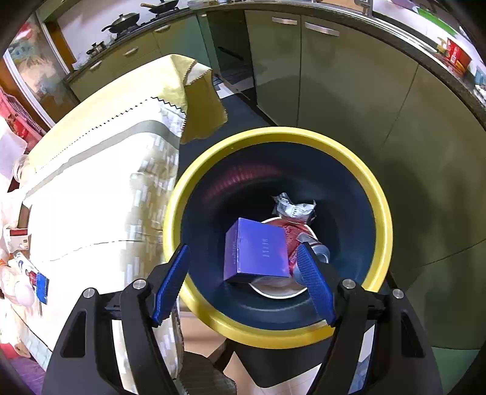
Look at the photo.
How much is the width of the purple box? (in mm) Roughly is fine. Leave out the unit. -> 84
